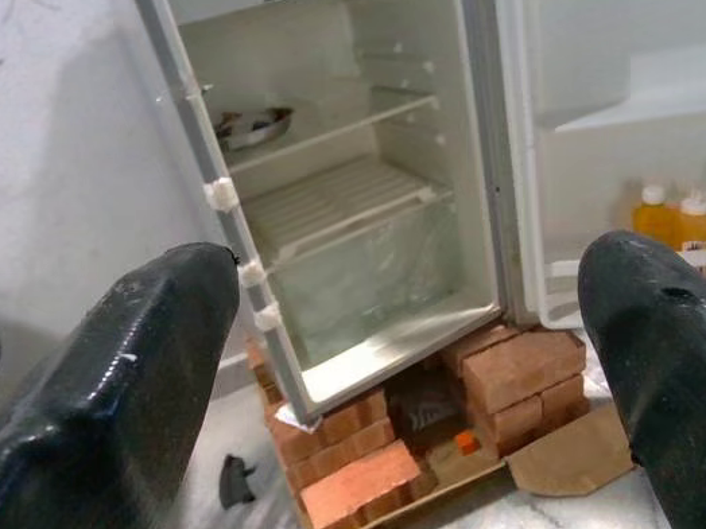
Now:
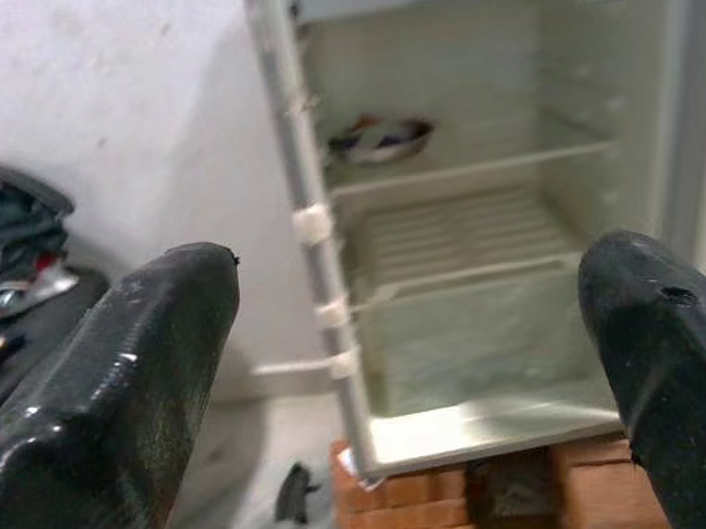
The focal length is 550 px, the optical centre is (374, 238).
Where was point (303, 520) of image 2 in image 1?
[251, 498]
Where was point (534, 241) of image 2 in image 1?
[391, 189]
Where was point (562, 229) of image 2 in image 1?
[409, 176]
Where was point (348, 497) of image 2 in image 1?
[294, 446]
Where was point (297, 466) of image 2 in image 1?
[229, 457]
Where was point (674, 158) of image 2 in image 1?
[480, 92]
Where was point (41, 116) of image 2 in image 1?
out of view
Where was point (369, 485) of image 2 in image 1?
[311, 426]
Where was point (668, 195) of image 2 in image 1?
[483, 120]
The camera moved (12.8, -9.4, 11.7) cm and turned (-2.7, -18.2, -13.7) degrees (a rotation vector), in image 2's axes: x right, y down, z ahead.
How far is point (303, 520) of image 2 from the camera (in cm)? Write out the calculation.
Match in image 1: (251, 498)
Lens distortion: small
Corrected for the turn = (251, 498) rotated by (2.7, 18.2, 13.7) degrees = (375, 445)
Shift in y = 445 - 520 = -75 px
Pixels from centre = 445 - 238 = 207 px
Depth = (focal length * move down - pixels from centre * move ahead) / shift = (550 * (-9.4) - 207 * 11.7) / (-75) = (-5170 - 2421.9) / (-75) = -7591.9 / (-75) = 101.2 cm
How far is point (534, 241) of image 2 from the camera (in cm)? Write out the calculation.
Match in image 1: (391, 189)
Lens distortion: small
Corrected for the turn = (391, 189) rotated by (2.7, 18.2, 13.7) degrees = (588, 186)
Shift in y = 186 - 241 = -55 px
Pixels from centre = 186 - 238 = -52 px
Depth = (focal length * move down - pixels from centre * move ahead) / shift = (550 * (-9.4) - (-52) * 11.7) / (-55) = (-5170 - (-608.4)) / (-55) = -4561.6 / (-55) = 82.9 cm
